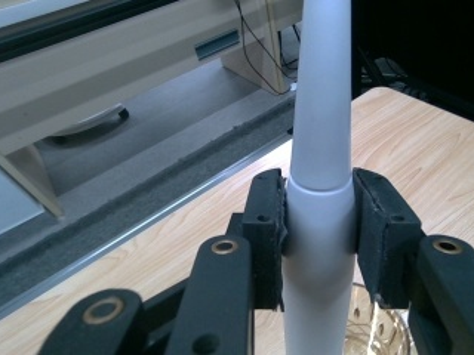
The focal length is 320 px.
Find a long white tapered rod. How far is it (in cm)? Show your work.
Location: (317, 262)
Opposite edges: (290, 176), (349, 178)
Apparent size = √((349 - 290)² + (178 - 176)²) = 59 px
Real size ≈ 1.6 cm
Distance = focal length × real size / apparent size = 320 × 1.6 / 59 = 8.7 cm
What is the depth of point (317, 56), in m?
0.078
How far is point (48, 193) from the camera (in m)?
1.319
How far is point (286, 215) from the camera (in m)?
0.093
